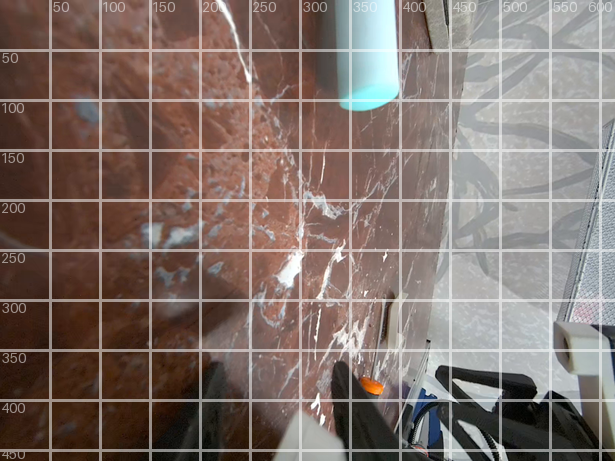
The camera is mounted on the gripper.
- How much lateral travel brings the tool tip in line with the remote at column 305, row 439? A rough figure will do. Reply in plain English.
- Around 1 cm to the right.
